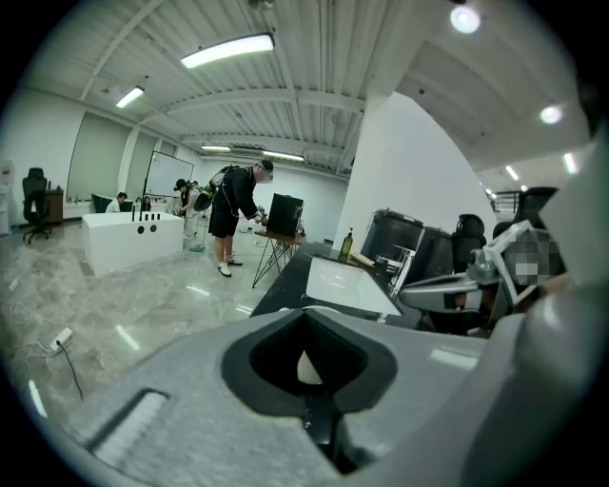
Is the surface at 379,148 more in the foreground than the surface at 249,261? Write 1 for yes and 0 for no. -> 1
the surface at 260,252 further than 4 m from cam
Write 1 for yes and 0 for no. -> 0
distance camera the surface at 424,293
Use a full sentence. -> The surface at 424,293 lies at roughly 0.14 m from the camera.
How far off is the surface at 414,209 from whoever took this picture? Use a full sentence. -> The range from the camera to the surface at 414,209 is 1.82 m.
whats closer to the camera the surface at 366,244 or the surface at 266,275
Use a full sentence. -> The nearer to the camera, of the surface at 366,244 and the surface at 266,275, is the surface at 366,244.
